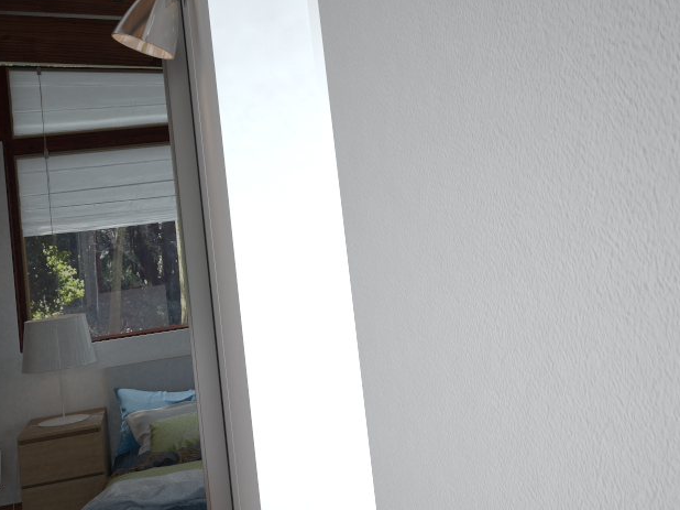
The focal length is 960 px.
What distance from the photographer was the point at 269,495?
152cm

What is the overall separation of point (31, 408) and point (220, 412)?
4152 mm

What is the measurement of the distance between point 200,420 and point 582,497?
2.07 metres

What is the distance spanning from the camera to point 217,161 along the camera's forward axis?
1.66 metres

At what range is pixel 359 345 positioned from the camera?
1.98 feet

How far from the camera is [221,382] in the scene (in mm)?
2254

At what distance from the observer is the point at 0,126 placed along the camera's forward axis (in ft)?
20.2

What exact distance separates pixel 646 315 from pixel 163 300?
6240 millimetres

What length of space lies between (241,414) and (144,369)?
4572 mm

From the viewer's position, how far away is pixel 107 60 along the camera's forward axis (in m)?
6.30

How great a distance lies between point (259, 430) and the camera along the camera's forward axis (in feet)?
4.96

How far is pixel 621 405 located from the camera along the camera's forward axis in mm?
256

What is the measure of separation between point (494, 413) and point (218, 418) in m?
1.96

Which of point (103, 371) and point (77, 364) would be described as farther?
point (103, 371)

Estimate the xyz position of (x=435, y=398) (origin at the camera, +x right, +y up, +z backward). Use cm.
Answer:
(4, -6, -44)

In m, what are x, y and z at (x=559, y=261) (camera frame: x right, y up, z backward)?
(0.07, 0.00, -0.28)

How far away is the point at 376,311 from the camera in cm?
54

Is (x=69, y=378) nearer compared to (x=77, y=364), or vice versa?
(x=77, y=364)

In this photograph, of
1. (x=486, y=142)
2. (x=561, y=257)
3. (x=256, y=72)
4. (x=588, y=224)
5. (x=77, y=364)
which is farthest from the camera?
(x=77, y=364)

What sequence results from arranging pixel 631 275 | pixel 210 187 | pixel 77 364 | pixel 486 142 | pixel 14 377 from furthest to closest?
pixel 14 377, pixel 77 364, pixel 210 187, pixel 486 142, pixel 631 275

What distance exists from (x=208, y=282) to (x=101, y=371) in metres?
4.10

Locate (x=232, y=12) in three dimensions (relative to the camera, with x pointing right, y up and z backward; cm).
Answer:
(-17, 38, -150)

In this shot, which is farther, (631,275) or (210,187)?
(210,187)
